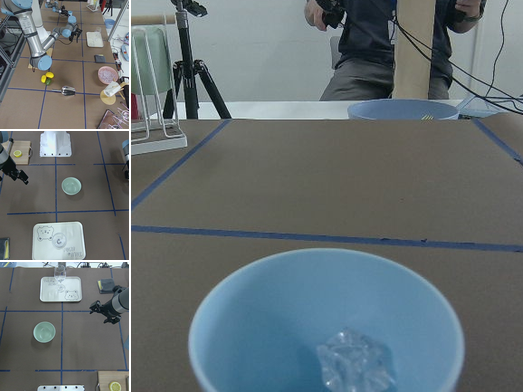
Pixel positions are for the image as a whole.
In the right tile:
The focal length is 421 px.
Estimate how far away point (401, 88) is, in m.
1.23
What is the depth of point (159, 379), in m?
0.21
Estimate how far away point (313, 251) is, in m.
0.20
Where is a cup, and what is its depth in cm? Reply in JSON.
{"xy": [327, 320], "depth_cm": 20.3}
